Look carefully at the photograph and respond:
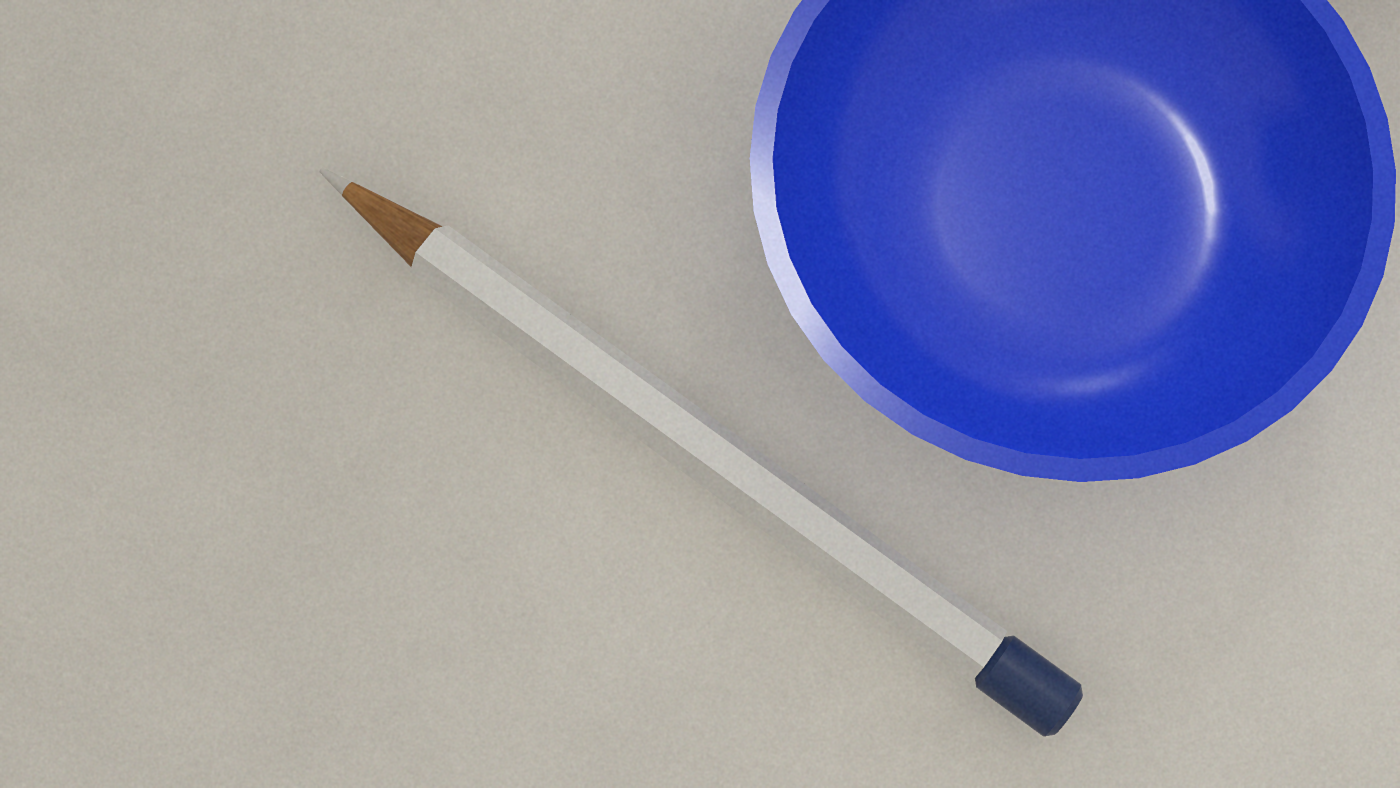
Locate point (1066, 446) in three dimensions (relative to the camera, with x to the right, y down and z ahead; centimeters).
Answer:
(4.8, 0.7, 25.0)

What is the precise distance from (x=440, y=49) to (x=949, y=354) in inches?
3.40

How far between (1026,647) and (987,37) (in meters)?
0.087

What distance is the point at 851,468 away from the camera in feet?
0.868

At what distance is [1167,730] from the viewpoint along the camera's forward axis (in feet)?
0.841

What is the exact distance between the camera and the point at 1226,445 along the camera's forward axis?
244 mm

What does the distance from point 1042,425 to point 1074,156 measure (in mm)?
41

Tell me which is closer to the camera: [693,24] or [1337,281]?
[1337,281]

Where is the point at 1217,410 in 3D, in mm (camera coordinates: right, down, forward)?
(68, 2, 251)

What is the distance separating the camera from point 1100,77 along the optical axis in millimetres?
274

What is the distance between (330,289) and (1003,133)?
0.098 meters

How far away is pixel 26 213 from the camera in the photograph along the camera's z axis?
0.273 meters

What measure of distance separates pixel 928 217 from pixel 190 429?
0.351 ft

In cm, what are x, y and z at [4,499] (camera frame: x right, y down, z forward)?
(-9.6, 1.5, 26.4)

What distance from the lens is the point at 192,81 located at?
0.912 ft

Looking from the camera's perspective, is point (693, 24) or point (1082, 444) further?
point (693, 24)

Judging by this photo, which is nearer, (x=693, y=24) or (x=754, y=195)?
(x=754, y=195)

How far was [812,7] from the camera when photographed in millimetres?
258

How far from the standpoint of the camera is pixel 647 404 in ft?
0.848

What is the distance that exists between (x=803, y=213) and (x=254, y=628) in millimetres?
93

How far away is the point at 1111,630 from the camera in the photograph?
0.259m
